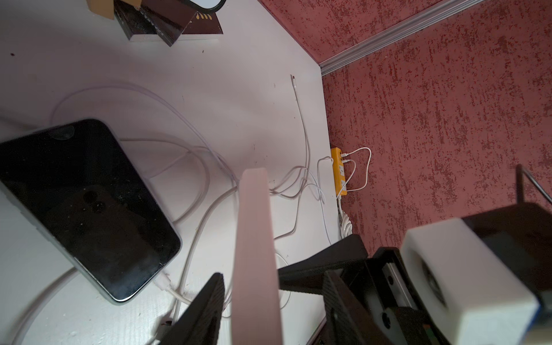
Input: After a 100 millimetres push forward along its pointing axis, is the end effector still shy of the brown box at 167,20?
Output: Yes
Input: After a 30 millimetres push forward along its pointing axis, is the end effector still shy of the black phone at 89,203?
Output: Yes
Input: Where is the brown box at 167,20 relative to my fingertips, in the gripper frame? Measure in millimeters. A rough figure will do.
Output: 125 millimetres to the left, 133 millimetres up, 215 millimetres forward
